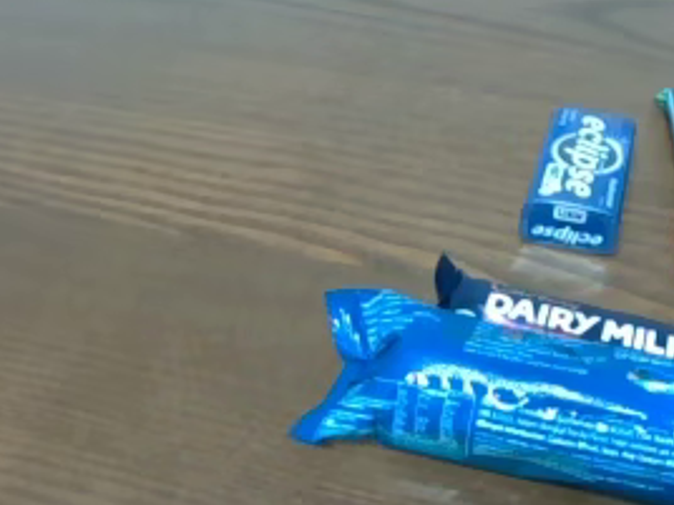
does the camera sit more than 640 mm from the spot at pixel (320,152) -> No.
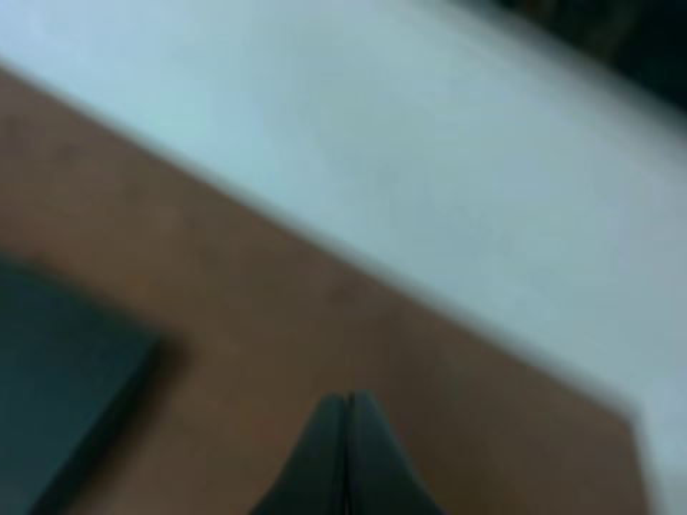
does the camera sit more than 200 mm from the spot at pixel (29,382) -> Yes.
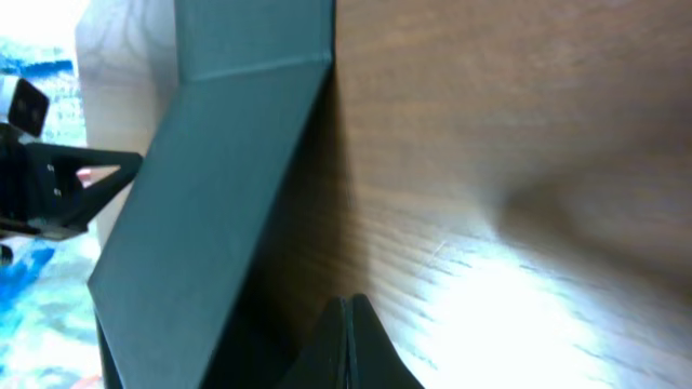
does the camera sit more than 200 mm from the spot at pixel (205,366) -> No.
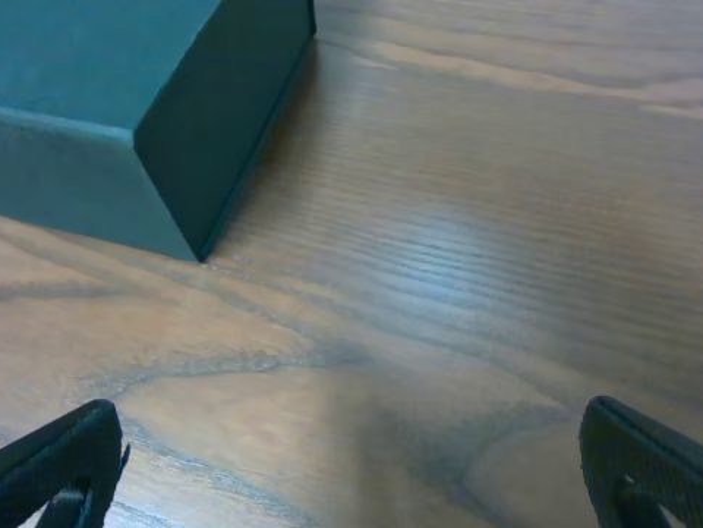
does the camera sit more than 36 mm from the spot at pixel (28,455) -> Yes.
